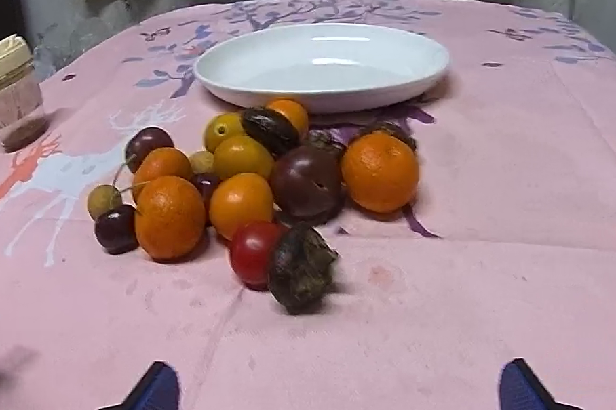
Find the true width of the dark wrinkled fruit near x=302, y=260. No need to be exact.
3 centimetres
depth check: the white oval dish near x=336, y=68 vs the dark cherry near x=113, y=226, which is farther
the white oval dish
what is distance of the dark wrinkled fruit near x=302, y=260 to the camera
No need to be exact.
18 centimetres
